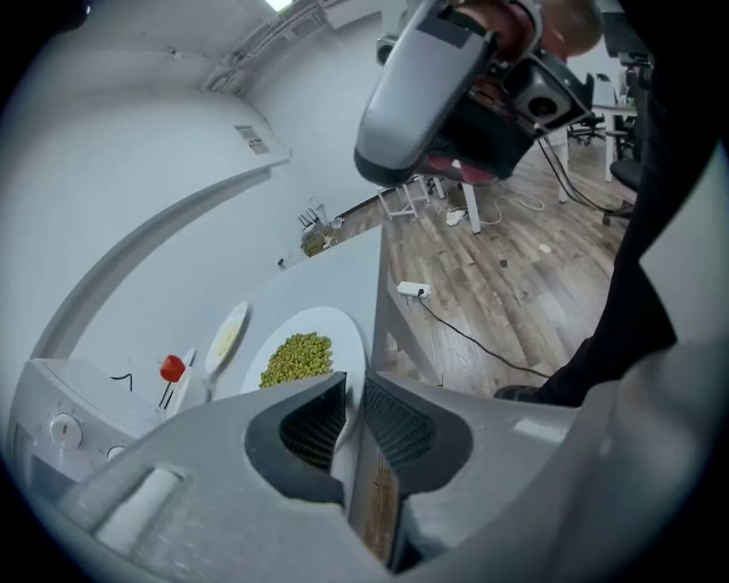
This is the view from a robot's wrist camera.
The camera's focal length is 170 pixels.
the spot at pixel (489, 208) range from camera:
127.5 cm
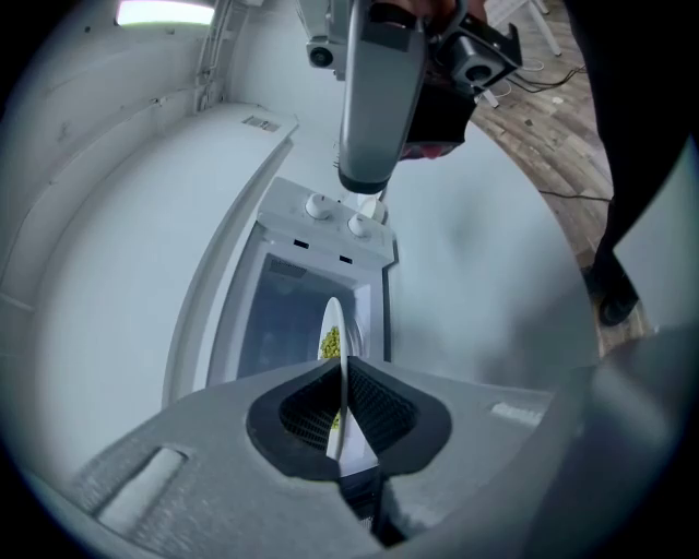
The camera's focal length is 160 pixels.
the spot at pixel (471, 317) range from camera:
17.4 cm
